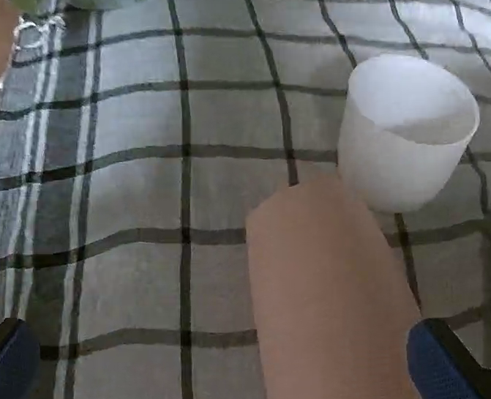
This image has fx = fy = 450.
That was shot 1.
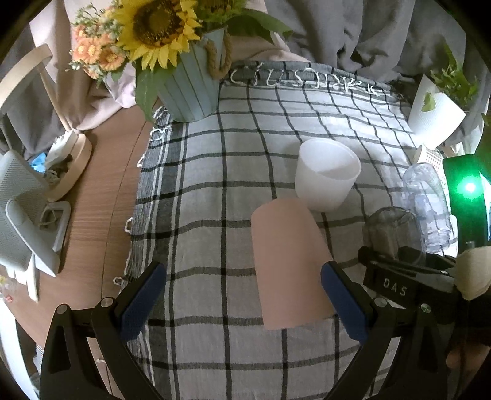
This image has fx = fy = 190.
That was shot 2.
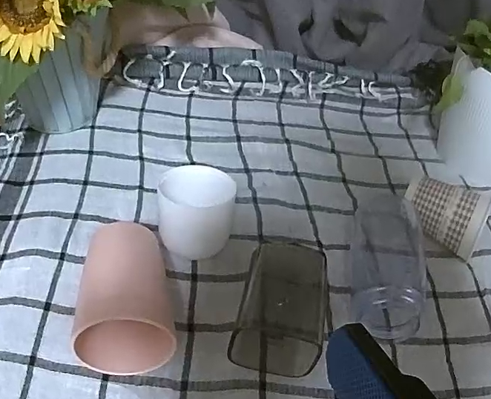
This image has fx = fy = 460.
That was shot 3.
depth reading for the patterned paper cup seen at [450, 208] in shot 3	17.4 in.
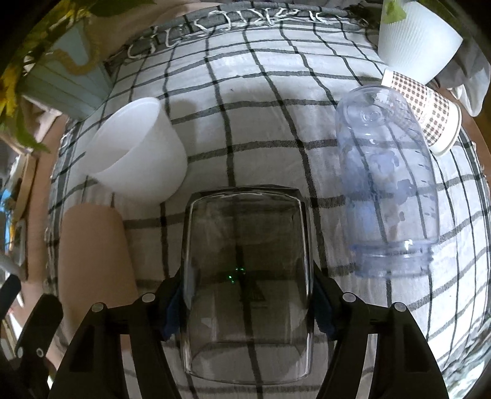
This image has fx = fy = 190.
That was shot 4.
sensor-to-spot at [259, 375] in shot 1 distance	8.2 in.
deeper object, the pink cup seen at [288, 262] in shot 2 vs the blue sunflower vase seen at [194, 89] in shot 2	The blue sunflower vase.
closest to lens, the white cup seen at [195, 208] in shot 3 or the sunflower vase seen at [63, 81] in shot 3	The white cup.
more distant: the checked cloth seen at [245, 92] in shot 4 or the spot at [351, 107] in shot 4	The checked cloth seen at [245, 92] in shot 4.
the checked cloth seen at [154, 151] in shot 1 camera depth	10.4 in.
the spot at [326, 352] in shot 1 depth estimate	6.1 in.
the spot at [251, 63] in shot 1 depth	11.9 in.
